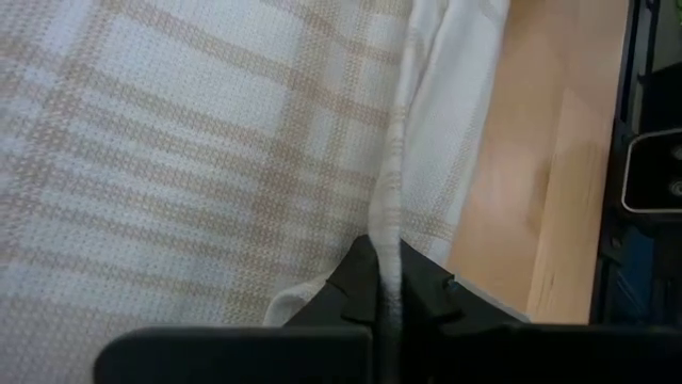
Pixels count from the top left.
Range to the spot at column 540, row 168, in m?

I'd say 0.157 m.

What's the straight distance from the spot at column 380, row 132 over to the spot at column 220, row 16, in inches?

Around 2.3 in, point to point.

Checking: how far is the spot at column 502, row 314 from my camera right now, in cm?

The depth is 6.0 cm.

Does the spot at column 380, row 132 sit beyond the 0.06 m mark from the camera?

yes

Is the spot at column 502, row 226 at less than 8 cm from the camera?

no

